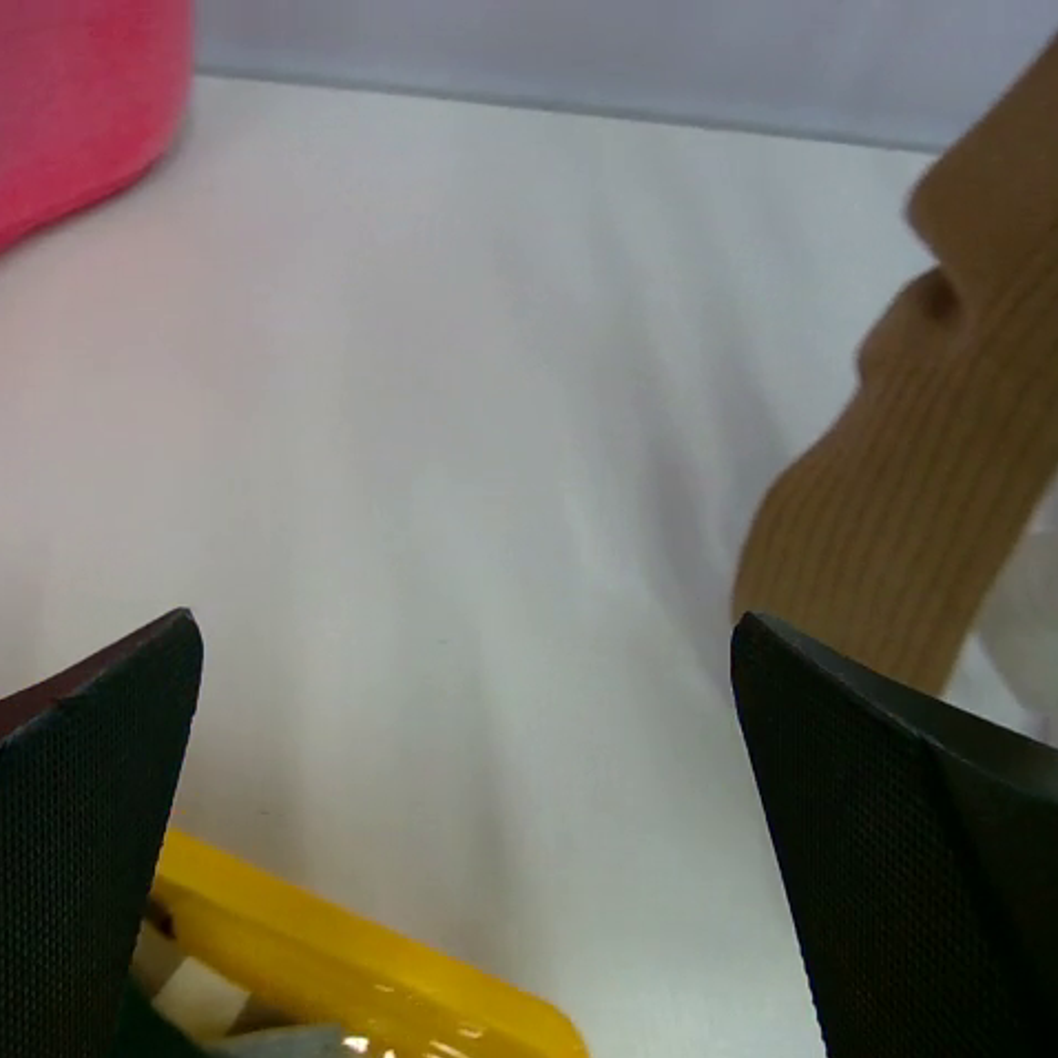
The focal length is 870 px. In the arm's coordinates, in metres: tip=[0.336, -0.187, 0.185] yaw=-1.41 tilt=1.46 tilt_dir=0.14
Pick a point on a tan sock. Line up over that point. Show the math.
Tan sock: at (1050, 215)
Where the gripper would land: (380, 864)
Gap right in the picture ≈ 0.131 m
Gap up in the picture ≈ 0.104 m
Picture right, in the arm's axes = (cos(yaw), sin(yaw)) = (cos(-1.41), sin(-1.41)) = (0.160, -0.987)
Picture up, in the arm's axes = (-sin(yaw), cos(yaw)) = (0.987, 0.160)
Move = gap right · picture right + gap up · picture up = 0.131 · (0.160, -0.987) + 0.104 · (0.987, 0.160) = (0.124, -0.113) m
New position = tip + move = (0.336, -0.187) + (0.124, -0.113) = (0.460, -0.300) m
Distance to move = √(0.124² + (-0.113)²) = 0.168 m
Lined up already (within 0.02 m)? 0.168 ≥ 0.02, so no
